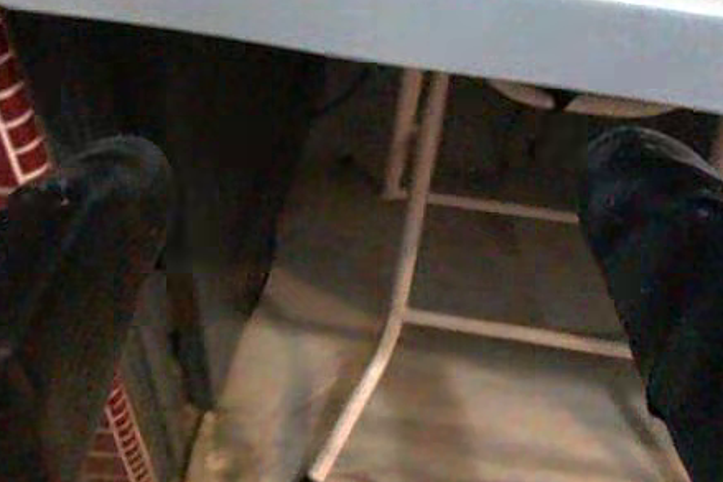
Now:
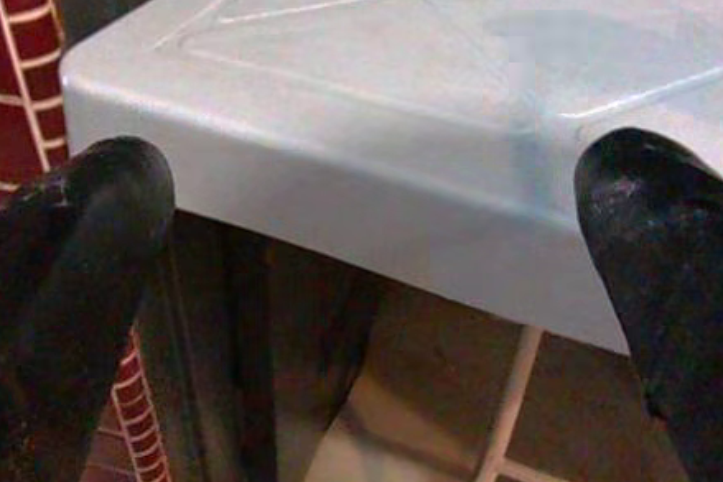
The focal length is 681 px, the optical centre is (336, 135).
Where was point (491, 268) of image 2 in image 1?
[353, 16]
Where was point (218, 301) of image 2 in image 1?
hidden
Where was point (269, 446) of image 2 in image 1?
[194, 326]
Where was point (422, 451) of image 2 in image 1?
[335, 325]
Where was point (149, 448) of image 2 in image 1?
hidden
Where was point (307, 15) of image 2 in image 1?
out of view
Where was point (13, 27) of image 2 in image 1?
out of view
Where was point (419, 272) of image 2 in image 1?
[300, 32]
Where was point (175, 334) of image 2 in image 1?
hidden
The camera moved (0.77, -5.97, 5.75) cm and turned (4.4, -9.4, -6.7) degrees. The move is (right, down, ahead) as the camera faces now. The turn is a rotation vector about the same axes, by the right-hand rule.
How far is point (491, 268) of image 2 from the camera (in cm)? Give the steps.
Same point in image 1: (353, 16)
Lens distortion: small
With the camera's turn undone = (353, 16) rotated by (-4.4, 9.4, 6.7) degrees = (476, 77)
Parallax in y = 77 - 268 = -191 px
Pixels from centre = 77 - 135 = -58 px
Depth = (focal length * move down - pixels from centre * move ahead) / parallax = (681 * (-5.97) - (-58) * 5.75) / (-191) = (-4065.57 - (-333.5)) / (-191) = -3732.07 / (-191) = 19.5 cm
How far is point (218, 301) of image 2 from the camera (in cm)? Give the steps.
Same point in image 1: hidden, so can't triangulate
Depth ≈ 48.9 cm
